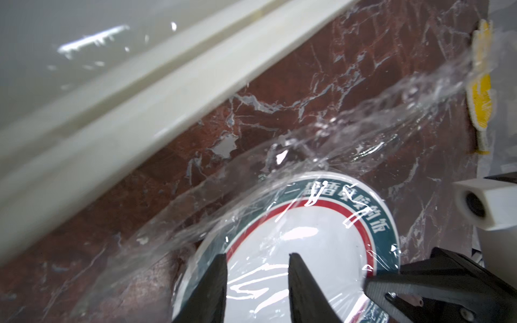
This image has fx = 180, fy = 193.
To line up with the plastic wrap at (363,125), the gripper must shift right.
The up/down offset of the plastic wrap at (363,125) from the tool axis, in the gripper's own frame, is three centimetres up.
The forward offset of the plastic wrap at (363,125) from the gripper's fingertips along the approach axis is fourteen centimetres.
